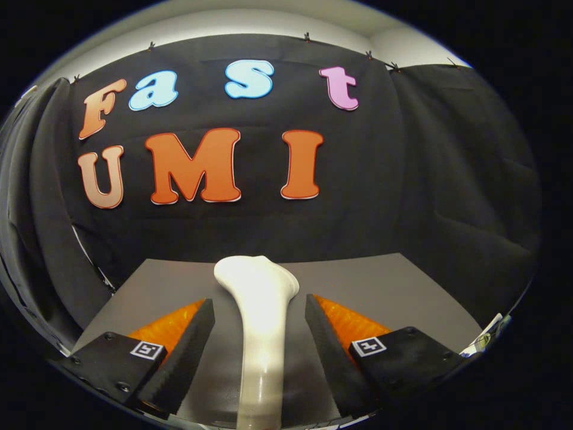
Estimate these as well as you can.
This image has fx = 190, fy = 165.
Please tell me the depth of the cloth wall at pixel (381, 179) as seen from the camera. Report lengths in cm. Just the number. 92.4
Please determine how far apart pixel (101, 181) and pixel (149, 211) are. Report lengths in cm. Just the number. 29.7
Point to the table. (387, 286)
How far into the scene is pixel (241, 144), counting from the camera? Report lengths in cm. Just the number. 68.3
